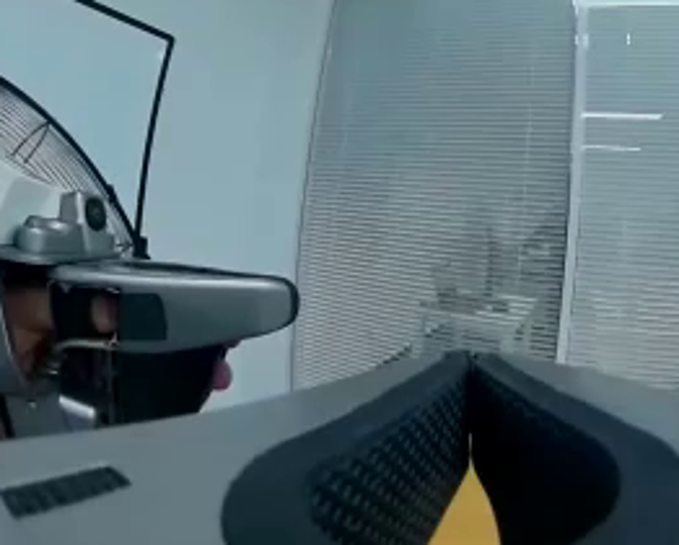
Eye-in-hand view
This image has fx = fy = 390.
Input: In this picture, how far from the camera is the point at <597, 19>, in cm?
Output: 98.0
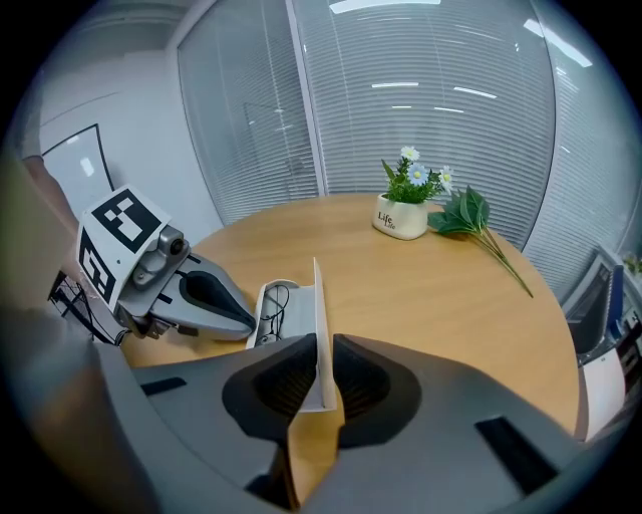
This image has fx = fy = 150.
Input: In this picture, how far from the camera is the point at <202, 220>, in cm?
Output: 108.1
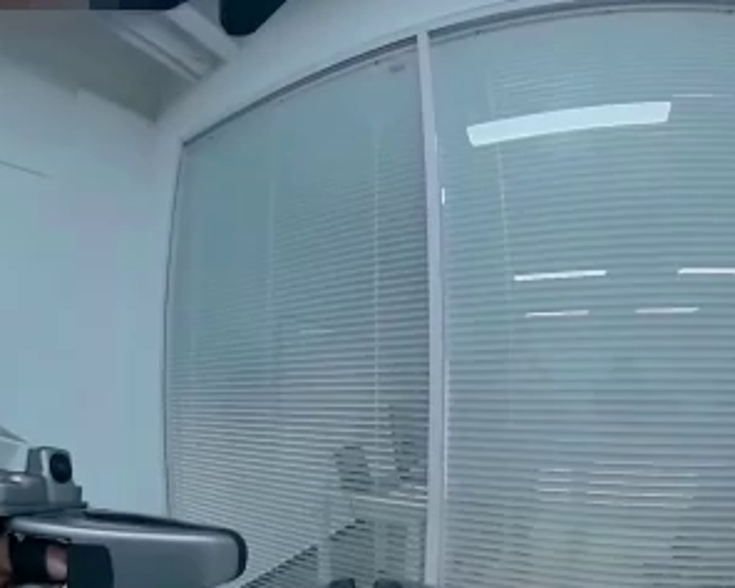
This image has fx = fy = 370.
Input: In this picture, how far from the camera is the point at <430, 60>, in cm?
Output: 119.8
